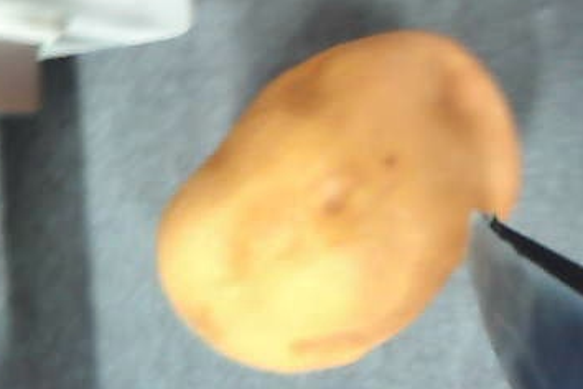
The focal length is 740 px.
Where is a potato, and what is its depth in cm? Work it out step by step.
Pixel: (338, 196)
Edge pixels: (213, 347), (470, 53)
Size in pixels = √((470 − 213)² + (347 − 53)²) = 390 px
True size ≈ 9.0 cm
Depth = focal length × true size / size in pixels = 740 × 9.0 / 390 = 17.1 cm
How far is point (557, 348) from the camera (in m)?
0.11
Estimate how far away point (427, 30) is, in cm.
20.4
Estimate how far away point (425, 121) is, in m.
0.16
